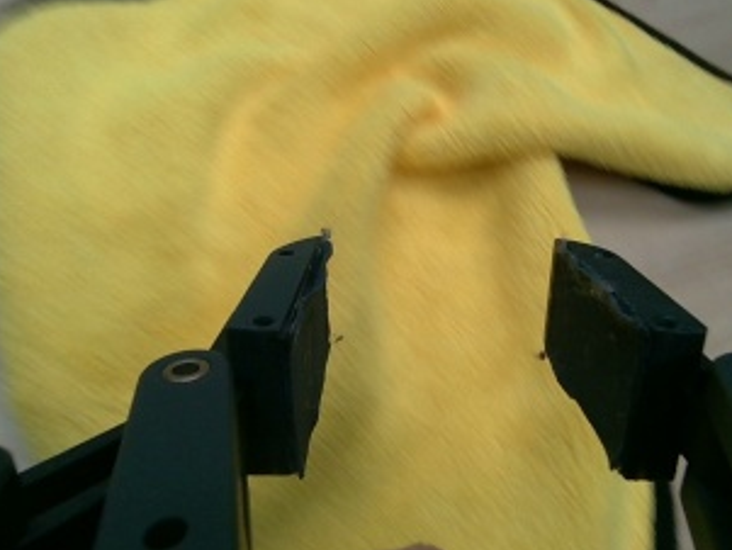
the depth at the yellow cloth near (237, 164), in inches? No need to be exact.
Roughly 8 inches from the viewpoint.

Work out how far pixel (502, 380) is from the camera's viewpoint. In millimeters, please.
Maybe 164 millimeters.

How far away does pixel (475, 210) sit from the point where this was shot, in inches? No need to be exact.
I'd say 8 inches.

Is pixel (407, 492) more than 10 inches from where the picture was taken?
No

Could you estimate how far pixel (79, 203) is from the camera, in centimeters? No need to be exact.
Around 18 centimeters.

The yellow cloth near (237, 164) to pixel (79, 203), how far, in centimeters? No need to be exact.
They're about 5 centimeters apart.

